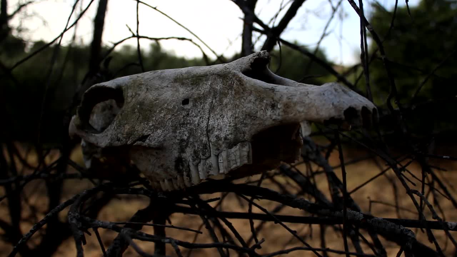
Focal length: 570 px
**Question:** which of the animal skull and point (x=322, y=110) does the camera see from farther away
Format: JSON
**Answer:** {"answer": "animal skull"}

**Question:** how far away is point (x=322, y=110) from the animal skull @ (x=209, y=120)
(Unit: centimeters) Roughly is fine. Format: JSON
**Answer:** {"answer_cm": 16}

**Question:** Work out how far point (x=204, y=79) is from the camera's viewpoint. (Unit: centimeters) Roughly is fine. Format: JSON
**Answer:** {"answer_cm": 73}

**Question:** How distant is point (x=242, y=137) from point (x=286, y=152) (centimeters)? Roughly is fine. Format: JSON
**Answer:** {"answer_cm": 7}

